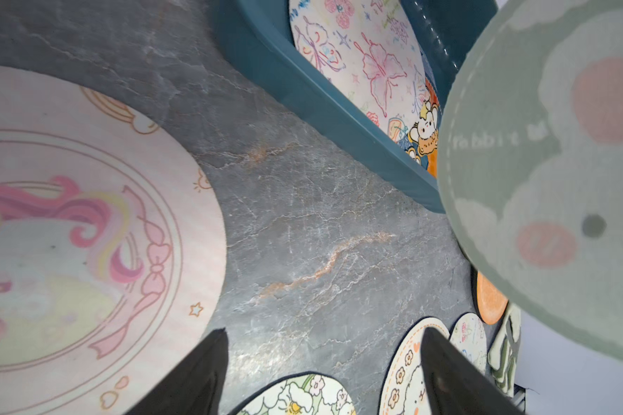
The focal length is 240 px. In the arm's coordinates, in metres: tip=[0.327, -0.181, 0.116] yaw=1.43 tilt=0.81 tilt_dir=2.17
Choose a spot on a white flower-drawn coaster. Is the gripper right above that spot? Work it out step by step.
White flower-drawn coaster: at (403, 406)
Going straight down, the gripper lands at: (234, 287)
Gap right in the image ~ 0.208 m
Gap up in the image ~ -0.169 m
Image right, in the arm's axes = (cos(yaw), sin(yaw)) = (cos(1.43), sin(1.43)) = (0.140, 0.990)
Image up, in the arm's axes = (-sin(yaw), cos(yaw)) = (-0.990, 0.140)
Move = gap right * image right + gap up * image up = 0.208 * (0.140, 0.990) + (-0.169) * (-0.990, 0.140) = (0.196, 0.182) m
New position = tip + move = (0.327, -0.181) + (0.196, 0.182) = (0.523, 0.001) m
Length of the move = sqrt(0.196**2 + 0.182**2) = 0.267 m
Lined up (within 0.02 m)? 0.267 >= 0.02, so no
